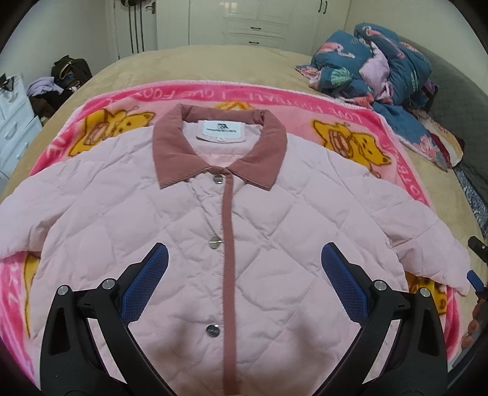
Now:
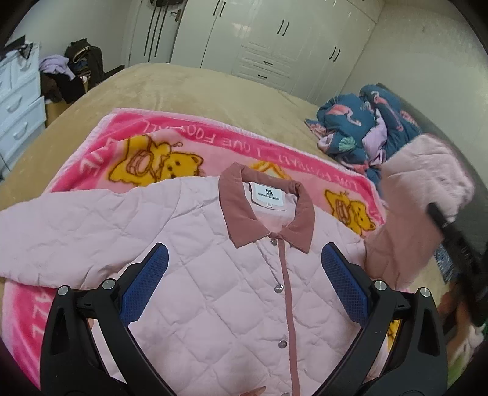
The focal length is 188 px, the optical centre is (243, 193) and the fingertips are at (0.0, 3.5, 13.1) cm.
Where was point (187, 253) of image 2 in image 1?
[108, 201]
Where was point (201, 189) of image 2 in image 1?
[136, 137]
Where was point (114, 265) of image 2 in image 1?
[47, 220]
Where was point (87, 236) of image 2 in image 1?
[40, 202]
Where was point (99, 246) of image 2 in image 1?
[44, 207]
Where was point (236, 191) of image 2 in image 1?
[170, 128]
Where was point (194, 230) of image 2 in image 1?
[119, 177]
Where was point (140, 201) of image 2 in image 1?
[81, 163]
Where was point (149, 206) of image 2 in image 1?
[87, 164]
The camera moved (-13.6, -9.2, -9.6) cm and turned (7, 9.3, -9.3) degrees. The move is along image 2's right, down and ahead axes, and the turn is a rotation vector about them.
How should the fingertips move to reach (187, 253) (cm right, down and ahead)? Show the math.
Same point in image 1: (108, 201)
Lens distortion: too large to triangulate
Estimated depth ≈ 27.5 cm
Right of the camera ≈ -8.8 cm
Down from the camera ≈ 9.3 cm
From the fingertips = (right, down, depth) − fingertips = (-8.8, 9.3, 27.5) − (0.0, 3.5, 13.1) = (-8.8, 5.8, 14.4) cm
Between the fingers? no
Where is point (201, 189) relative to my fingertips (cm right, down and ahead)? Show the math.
Same point in image 1: (136, 137)
Lens distortion: too large to triangulate
Estimated depth ≈ 35.9 cm
Right of the camera ≈ -8.3 cm
Down from the camera ≈ -0.8 cm
From the fingertips = (right, down, depth) − fingertips = (-8.3, -0.8, 35.9) − (0.0, 3.5, 13.1) = (-8.3, -4.3, 22.8) cm
Between the fingers? no
